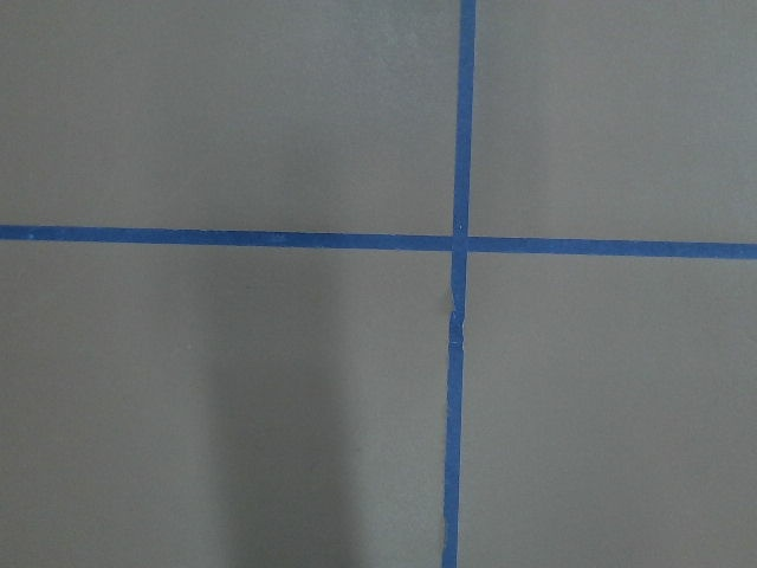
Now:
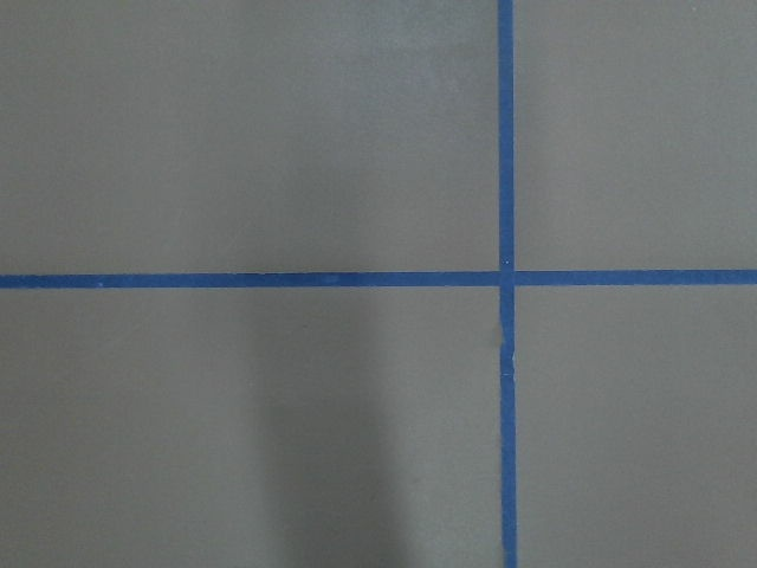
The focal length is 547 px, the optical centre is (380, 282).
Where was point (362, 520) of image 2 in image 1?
[302, 488]
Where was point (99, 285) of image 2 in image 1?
[31, 236]
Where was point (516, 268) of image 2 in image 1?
[469, 233]
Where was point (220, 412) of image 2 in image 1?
[157, 374]
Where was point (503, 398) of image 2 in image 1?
[451, 367]
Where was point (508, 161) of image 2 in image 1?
[465, 122]
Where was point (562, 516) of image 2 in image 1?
[506, 488]
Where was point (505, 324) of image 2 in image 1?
[456, 291]
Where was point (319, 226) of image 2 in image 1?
[267, 182]
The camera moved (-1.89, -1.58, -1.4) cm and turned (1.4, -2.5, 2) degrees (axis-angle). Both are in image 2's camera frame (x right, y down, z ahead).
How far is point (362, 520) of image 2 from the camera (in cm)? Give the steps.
In image 1: (302, 488)
Lens distortion: small
Corrected for the turn = (302, 488) rotated by (-1.4, 2.5, -2) degrees = (333, 505)
Disparity in x = 333 - 362 = -29 px
Pixels from centre = 333 - 380 = -47 px
Depth = (focal length * move right - pixels from centre * move ahead) / disparity = (547 * (-1.89) - (-47) * (-1.4)) / (-29) = (-1033.83 - 65.8) / (-29) = -1099.63 / (-29) = 37.9 cm
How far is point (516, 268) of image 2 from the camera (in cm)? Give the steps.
In image 1: (469, 233)
Lens distortion: small
Corrected for the turn = (469, 233) rotated by (-1.4, 2.5, -2) degrees = (492, 243)
Disparity in y = 243 - 268 = -25 px
Pixels from centre = 243 - 282 = -39 px
Depth = (focal length * move down - pixels from centre * move ahead) / disparity = (547 * (-1.58) - (-39) * (-1.4)) / (-25) = (-864.26 - 54.6) / (-25) = -918.86 / (-25) = 36.8 cm
